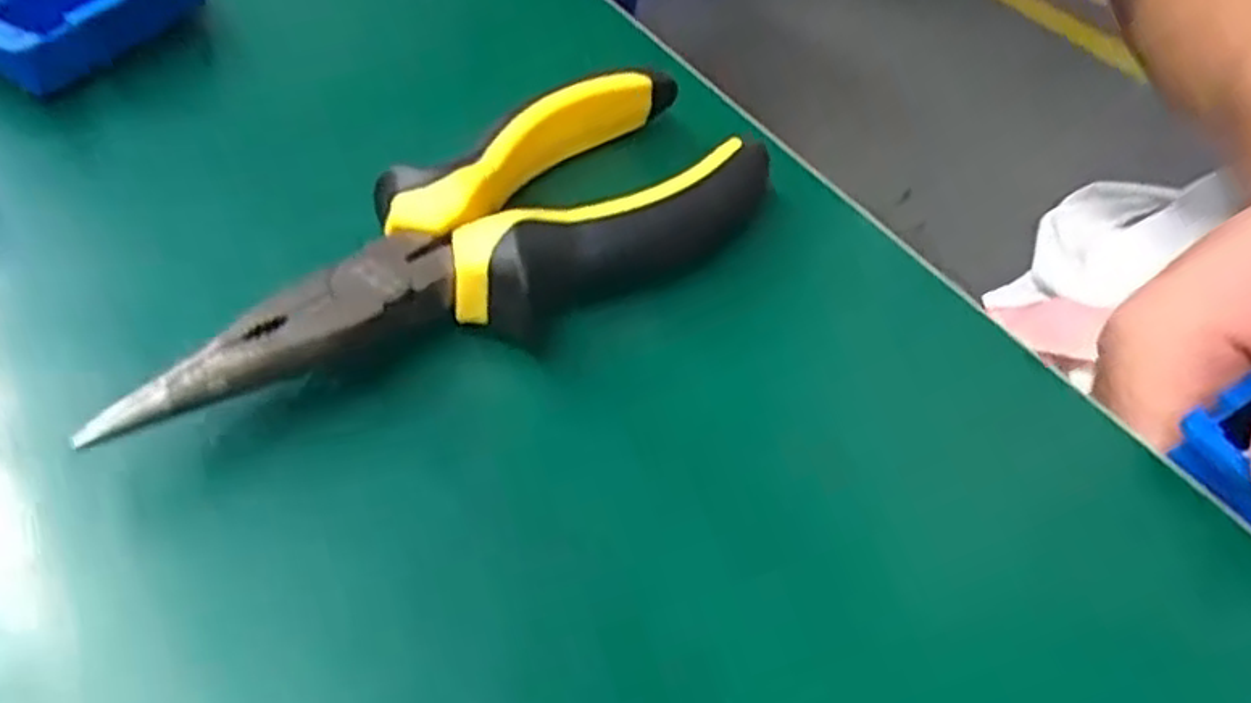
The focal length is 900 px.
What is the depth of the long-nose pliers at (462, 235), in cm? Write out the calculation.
Edge pixels: (115, 437), (734, 138)
Real size across the view ≈ 13.9 cm
Size in the image = √((734 − 115)² + (437 − 138)²) = 687 px
Depth = focal length × real size ÷ size in the image = 900 × 13.9 ÷ 687 = 18.2 cm
